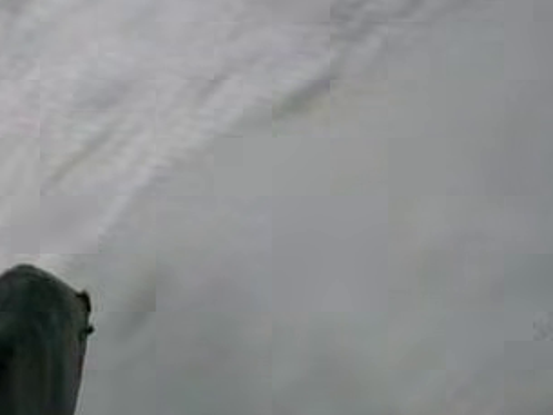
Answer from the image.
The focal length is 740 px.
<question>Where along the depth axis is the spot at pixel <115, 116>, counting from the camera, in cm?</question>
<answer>58.5 centimetres</answer>
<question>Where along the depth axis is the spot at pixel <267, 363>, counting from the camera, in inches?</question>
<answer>8.2 inches</answer>
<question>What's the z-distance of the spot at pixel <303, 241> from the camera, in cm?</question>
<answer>22.7 centimetres</answer>
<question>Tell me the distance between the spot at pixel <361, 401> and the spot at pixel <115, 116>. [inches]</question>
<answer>17.5 inches</answer>
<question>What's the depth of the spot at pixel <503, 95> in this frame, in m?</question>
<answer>0.251 metres</answer>
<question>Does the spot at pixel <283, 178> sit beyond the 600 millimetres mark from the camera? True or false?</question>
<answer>false</answer>
